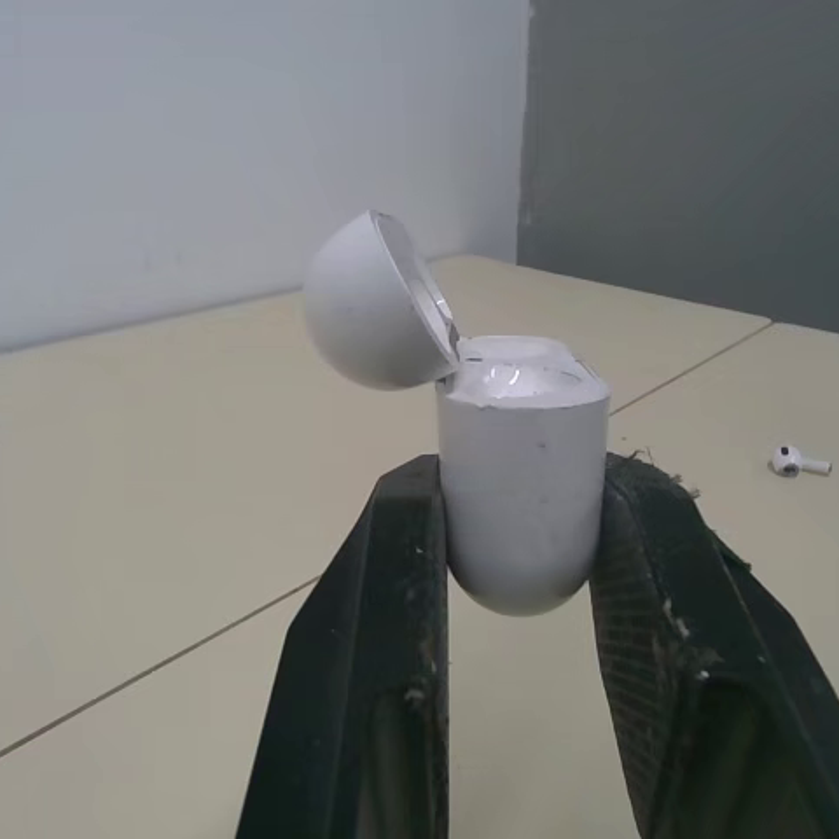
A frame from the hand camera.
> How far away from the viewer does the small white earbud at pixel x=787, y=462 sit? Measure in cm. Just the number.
34.7
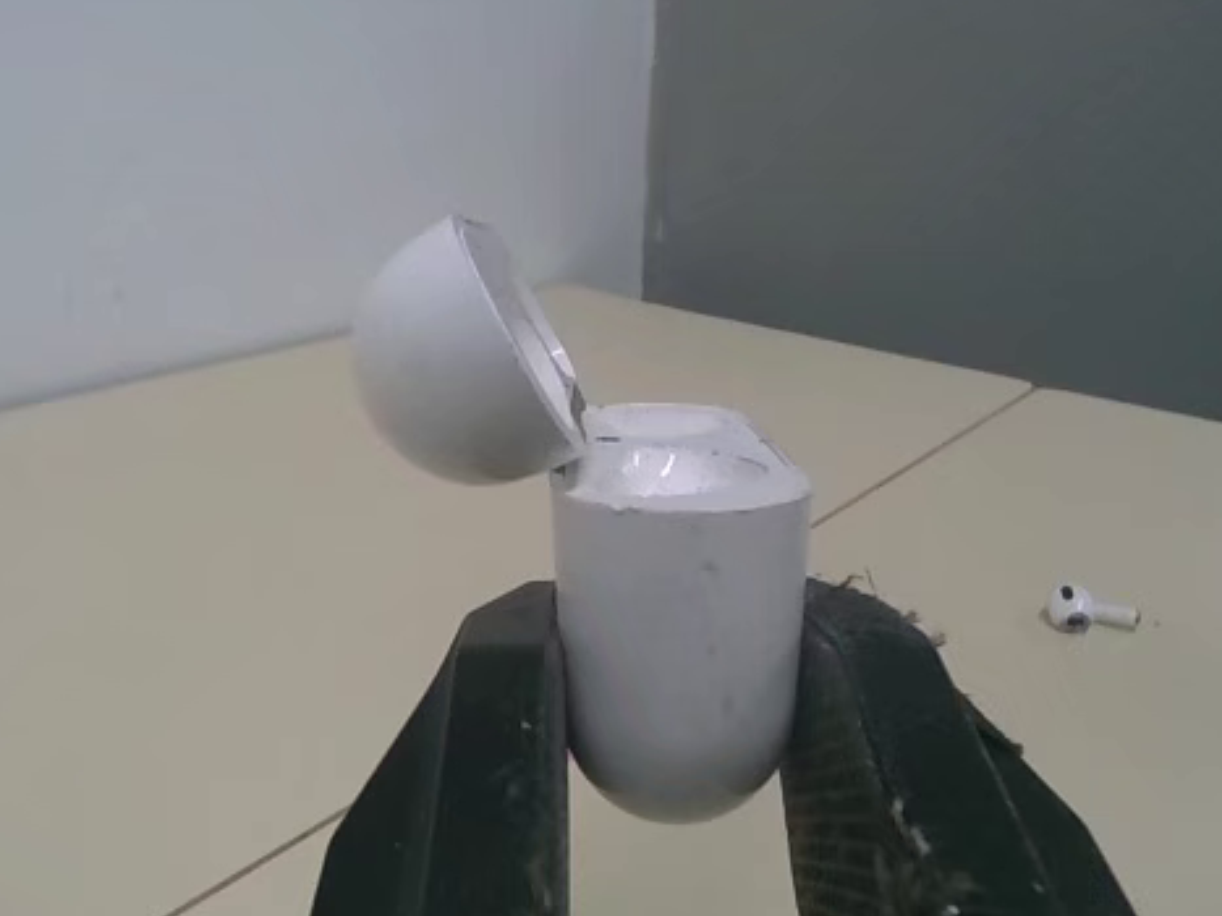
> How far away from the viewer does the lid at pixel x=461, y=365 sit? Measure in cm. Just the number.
7.5
